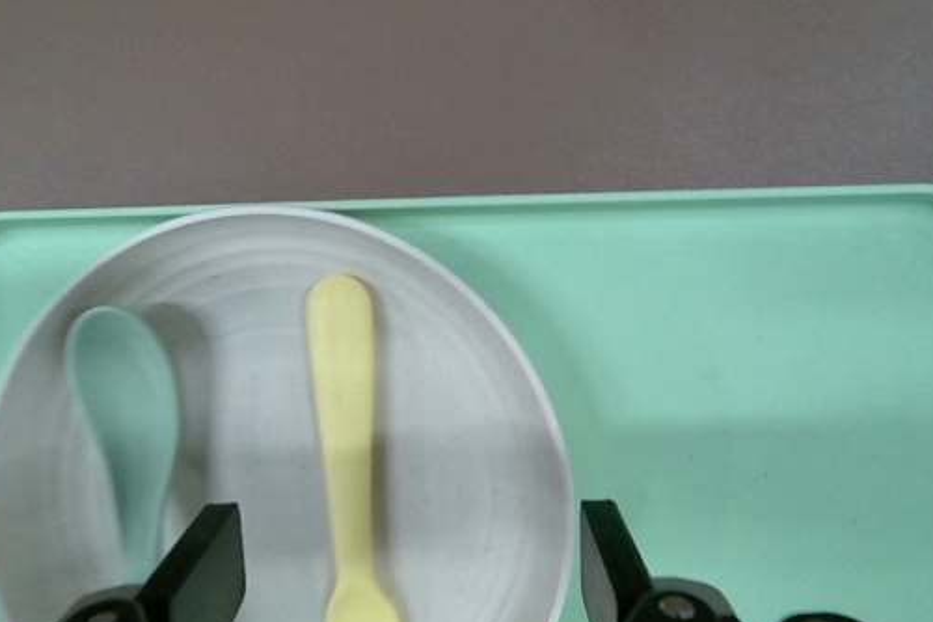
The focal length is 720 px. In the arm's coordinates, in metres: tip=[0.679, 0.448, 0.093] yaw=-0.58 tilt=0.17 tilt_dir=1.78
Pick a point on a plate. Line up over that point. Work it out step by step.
Plate: at (475, 427)
Spot straight below the gripper: (455, 436)
Offset right in the image ≈ 0.007 m
Offset up in the image ≈ 0.004 m
Image right, in the arm's axes = (cos(yaw), sin(yaw)) = (cos(-0.58), sin(-0.58)) = (0.836, -0.548)
Image up, in the arm's axes = (-sin(yaw), cos(yaw)) = (0.548, 0.836)
Move = offset right * image right + offset up * image up = 0.007 * (0.836, -0.548) + 0.004 * (0.548, 0.836) = (0.008, 0.000) m
New position = tip + move = (0.679, 0.448) + (0.008, 0.000) = (0.687, 0.448) m
Length of the move = sqrt(0.008^2 + 0.000^2) = 0.008 m
Already lined up (within 0.02 m)? 0.008 < 0.02, so yes
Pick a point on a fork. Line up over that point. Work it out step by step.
Fork: at (345, 447)
Spot straight below the gripper: (455, 436)
Offset right in the image ≈ -0.037 m
Offset up in the image ≈ -0.002 m
Image right, in the arm's axes = (cos(yaw), sin(yaw)) = (cos(-0.58), sin(-0.58)) = (0.836, -0.548)
Image up, in the arm's axes = (-sin(yaw), cos(yaw)) = (0.548, 0.836)
Move = offset right * image right + offset up * image up = -0.037 * (0.836, -0.548) + (-0.002) * (0.548, 0.836) = (-0.032, 0.019) m
New position = tip + move = (0.679, 0.448) + (-0.032, 0.019) = (0.647, 0.467) m
Length of the move = sqrt((-0.032)^2 + 0.019^2) = 0.037 m
Already lined up (within 0.02 m)? 0.037 >= 0.02, so no
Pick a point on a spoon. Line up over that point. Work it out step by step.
Spoon: at (121, 419)
Spot straight below the gripper: (455, 436)
Offset right in the image ≈ -0.112 m
Offset up in the image ≈ 0.009 m
Image right, in the arm's axes = (cos(yaw), sin(yaw)) = (cos(-0.58), sin(-0.58)) = (0.836, -0.548)
Image up, in the arm's axes = (-sin(yaw), cos(yaw)) = (0.548, 0.836)
Move = offset right * image right + offset up * image up = -0.112 * (0.836, -0.548) + 0.009 * (0.548, 0.836) = (-0.089, 0.069) m
New position = tip + move = (0.679, 0.448) + (-0.089, 0.069) = (0.590, 0.517) m
Length of the move = sqrt((-0.089)^2 + 0.069^2) = 0.113 m
Already lined up (within 0.02 m)? 0.113 >= 0.02, so no
